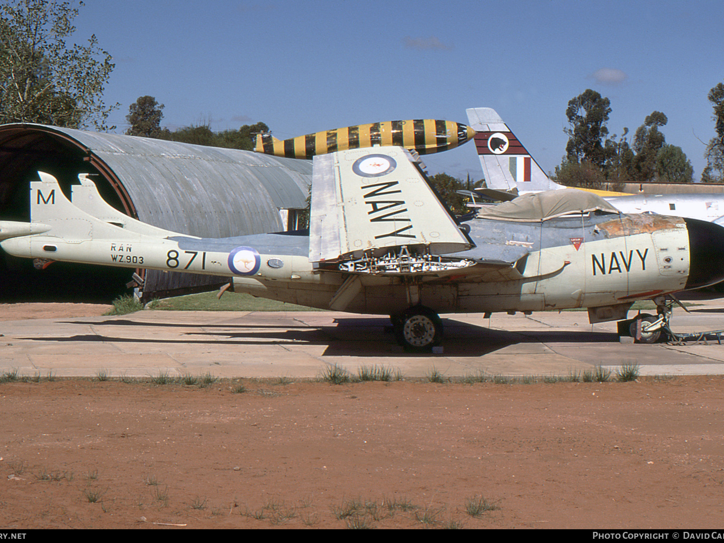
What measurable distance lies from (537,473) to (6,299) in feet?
70.2

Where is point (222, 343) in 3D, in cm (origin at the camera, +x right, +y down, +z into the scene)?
(-292, 151, 1402)

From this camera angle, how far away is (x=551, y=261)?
43.0 ft

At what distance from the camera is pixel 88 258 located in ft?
45.0

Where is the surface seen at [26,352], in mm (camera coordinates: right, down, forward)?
(-6315, 1520, 12564)

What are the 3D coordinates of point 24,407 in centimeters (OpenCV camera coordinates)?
(-432, 174, 854)

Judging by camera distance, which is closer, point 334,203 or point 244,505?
point 244,505

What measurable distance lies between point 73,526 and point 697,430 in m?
6.79

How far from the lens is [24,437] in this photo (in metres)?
7.26

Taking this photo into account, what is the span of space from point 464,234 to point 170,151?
1690 centimetres

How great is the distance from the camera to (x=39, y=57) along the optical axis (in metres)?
30.8

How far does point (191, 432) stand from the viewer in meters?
7.62

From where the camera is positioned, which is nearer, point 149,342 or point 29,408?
point 29,408

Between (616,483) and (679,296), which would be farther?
(679,296)

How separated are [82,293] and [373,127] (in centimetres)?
1549

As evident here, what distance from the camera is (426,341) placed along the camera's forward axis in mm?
13102

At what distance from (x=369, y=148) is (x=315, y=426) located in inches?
258

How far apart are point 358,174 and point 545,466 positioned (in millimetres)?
7217

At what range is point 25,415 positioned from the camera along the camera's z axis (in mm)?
8164

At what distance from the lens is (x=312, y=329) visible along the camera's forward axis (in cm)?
1615

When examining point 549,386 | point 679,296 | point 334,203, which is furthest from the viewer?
point 679,296

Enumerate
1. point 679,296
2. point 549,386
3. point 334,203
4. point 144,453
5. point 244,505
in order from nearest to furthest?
point 244,505, point 144,453, point 549,386, point 334,203, point 679,296

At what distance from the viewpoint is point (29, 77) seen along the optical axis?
102 feet
